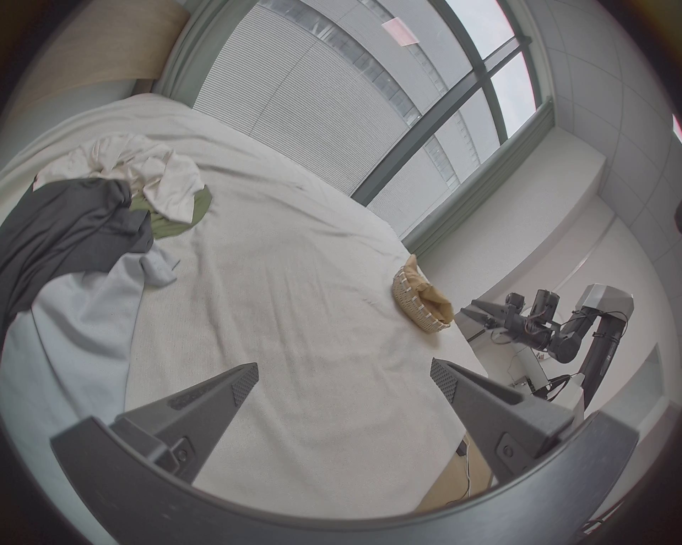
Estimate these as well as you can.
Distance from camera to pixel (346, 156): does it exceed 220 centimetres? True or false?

False

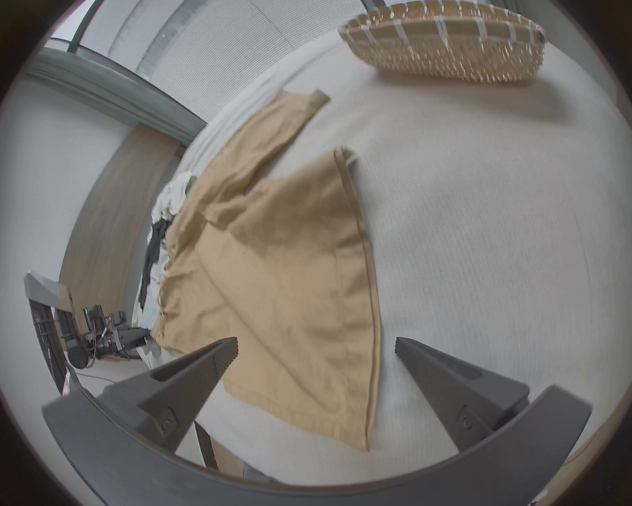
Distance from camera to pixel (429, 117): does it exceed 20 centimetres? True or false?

False

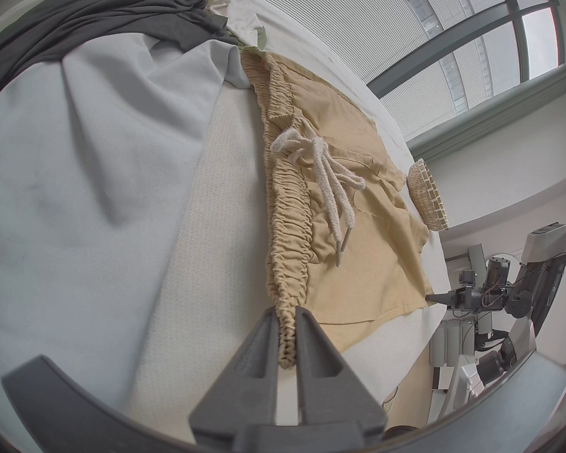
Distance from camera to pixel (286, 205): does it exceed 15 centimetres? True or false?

False

